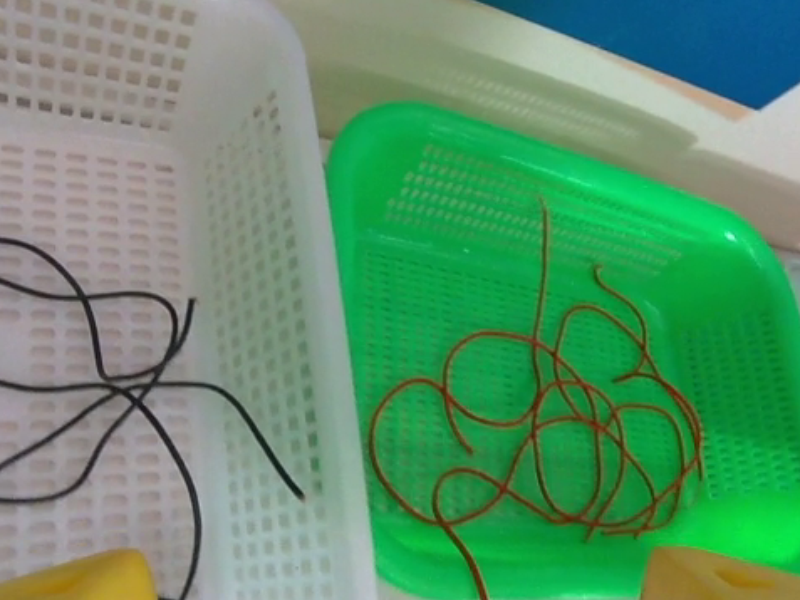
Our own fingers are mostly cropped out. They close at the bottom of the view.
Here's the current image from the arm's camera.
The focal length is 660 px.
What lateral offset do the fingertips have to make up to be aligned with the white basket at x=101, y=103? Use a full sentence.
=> The left-right offset of the white basket at x=101, y=103 with respect to the end effector is 15.8 centimetres left.
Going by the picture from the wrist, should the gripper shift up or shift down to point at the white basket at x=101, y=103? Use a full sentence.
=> For the jaws to point directly at the white basket at x=101, y=103, the camera frame direction is up.
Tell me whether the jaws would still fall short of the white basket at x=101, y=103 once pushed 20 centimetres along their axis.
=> Yep
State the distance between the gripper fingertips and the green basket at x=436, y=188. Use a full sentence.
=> The green basket at x=436, y=188 lies roughly 34.8 centimetres from the fingertips.
